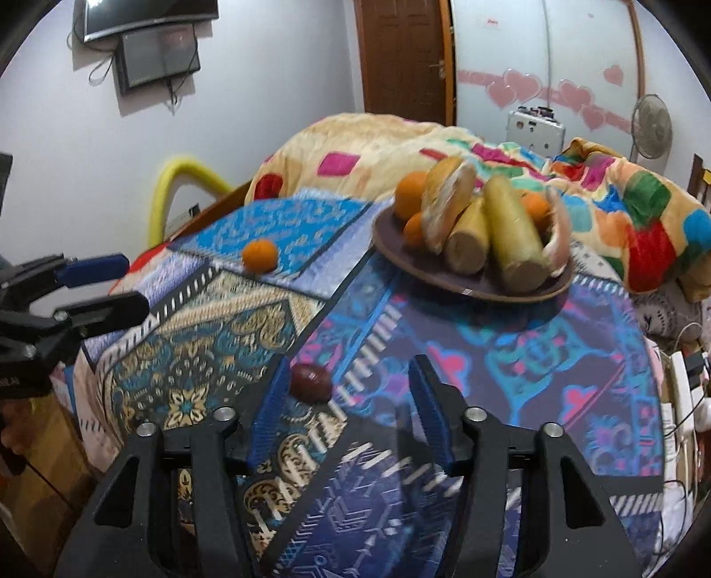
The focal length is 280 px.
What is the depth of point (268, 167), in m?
0.684
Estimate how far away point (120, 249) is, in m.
0.861
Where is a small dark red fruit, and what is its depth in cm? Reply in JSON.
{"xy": [311, 383], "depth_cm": 13.6}
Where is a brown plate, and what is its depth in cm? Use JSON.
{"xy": [471, 291], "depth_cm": 16.1}
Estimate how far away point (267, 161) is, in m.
0.703
